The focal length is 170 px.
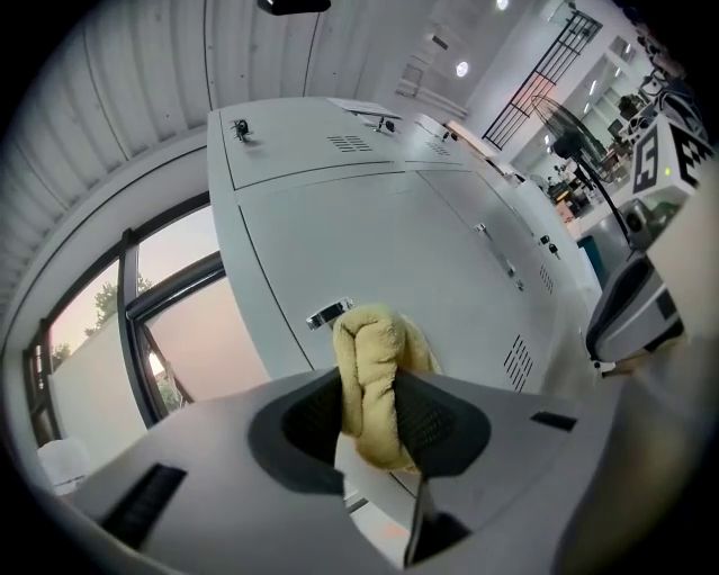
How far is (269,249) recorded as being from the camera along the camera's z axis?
0.15 metres

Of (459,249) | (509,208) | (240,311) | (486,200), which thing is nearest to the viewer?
(240,311)

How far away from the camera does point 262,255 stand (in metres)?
0.14

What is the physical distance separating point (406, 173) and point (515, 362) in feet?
1.11

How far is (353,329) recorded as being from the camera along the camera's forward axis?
0.09 meters

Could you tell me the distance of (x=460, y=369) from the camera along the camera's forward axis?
14.7 cm

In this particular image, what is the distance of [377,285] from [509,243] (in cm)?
32.1

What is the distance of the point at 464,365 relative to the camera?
15.0cm

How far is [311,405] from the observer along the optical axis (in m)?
0.06

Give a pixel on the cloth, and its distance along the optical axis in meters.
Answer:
[376, 378], 0.083 meters

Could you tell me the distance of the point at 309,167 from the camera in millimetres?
204

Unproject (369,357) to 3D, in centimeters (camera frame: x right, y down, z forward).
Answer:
(0.5, 3.8, 8.8)

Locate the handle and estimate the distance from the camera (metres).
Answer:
(329, 315), 0.136 metres

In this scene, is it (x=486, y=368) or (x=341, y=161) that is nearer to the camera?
(x=486, y=368)

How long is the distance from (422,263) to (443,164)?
331 mm

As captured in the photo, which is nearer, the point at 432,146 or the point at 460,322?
the point at 460,322

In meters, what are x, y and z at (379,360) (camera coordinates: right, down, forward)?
(0.011, 0.039, 0.086)

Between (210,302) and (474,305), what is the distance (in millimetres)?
1170

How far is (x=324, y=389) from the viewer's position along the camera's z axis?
0.07 m
